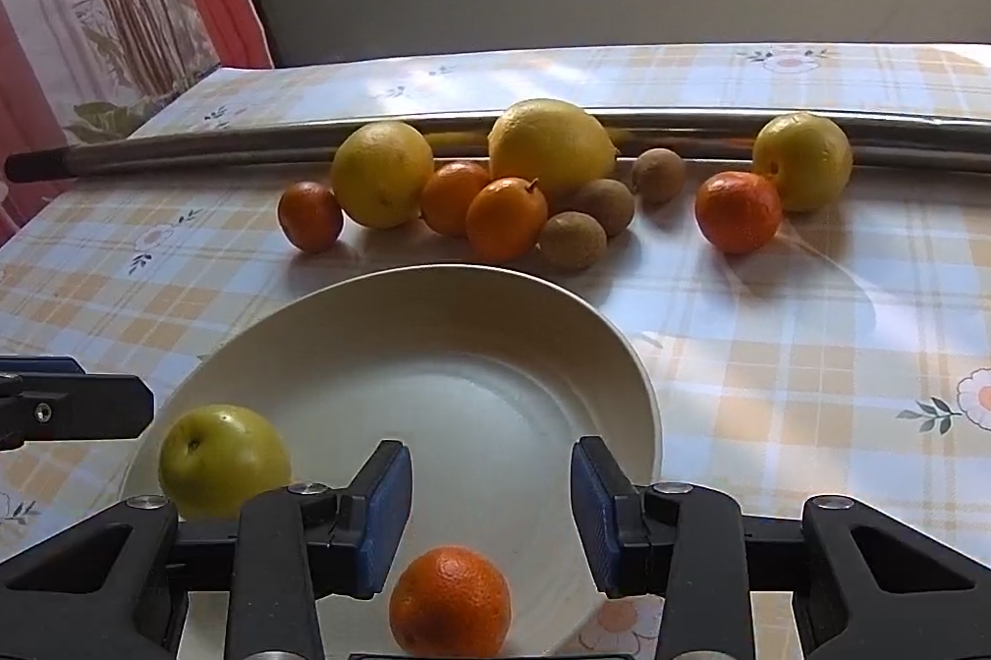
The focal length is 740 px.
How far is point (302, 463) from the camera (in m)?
0.277
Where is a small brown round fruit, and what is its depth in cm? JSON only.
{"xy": [571, 238], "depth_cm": 32.4}
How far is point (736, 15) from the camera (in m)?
1.386
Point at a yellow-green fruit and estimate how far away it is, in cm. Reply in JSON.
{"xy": [379, 171], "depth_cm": 36.7}
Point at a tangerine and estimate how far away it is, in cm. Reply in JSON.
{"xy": [451, 605], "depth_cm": 18.0}
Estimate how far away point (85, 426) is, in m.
0.173
